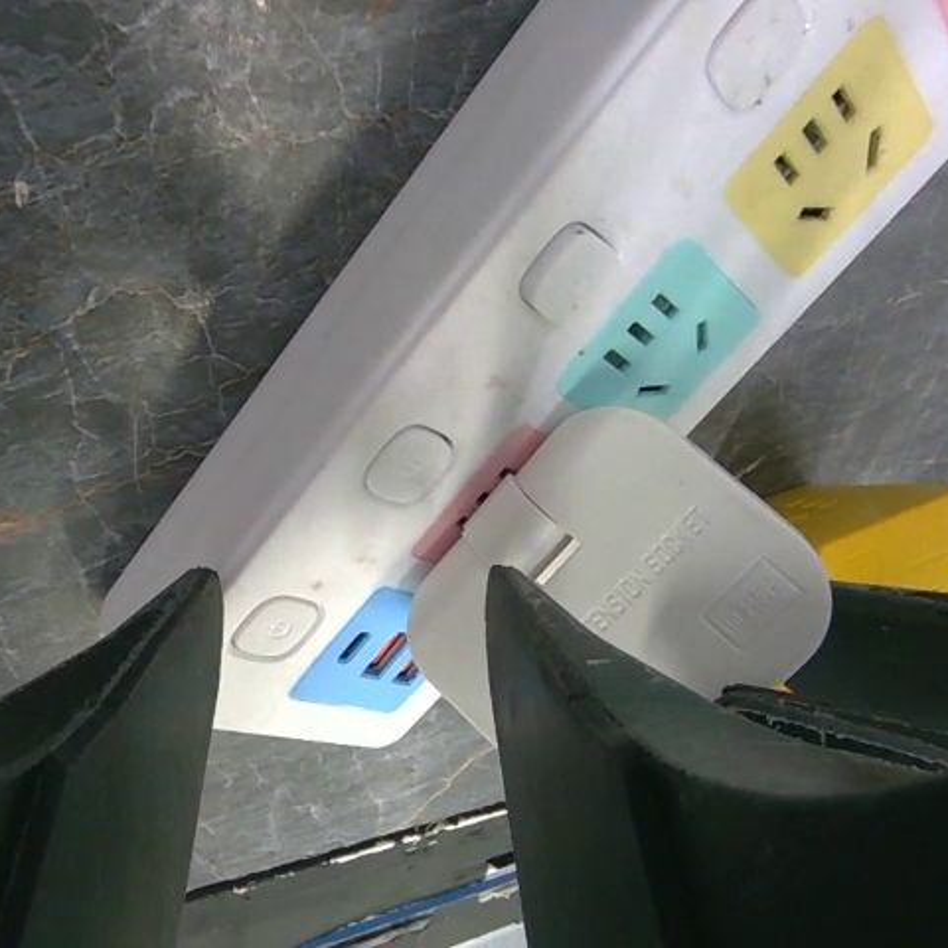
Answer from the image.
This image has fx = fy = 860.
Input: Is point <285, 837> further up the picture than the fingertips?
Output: No.
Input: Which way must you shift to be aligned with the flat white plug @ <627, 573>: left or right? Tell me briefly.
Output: My answer: right.
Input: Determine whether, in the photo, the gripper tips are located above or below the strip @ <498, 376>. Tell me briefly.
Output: In the photo, the gripper tips are below the strip @ <498, 376>.
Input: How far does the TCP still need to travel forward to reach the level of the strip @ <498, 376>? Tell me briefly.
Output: Looks like 0.025 m.
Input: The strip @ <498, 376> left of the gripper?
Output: No
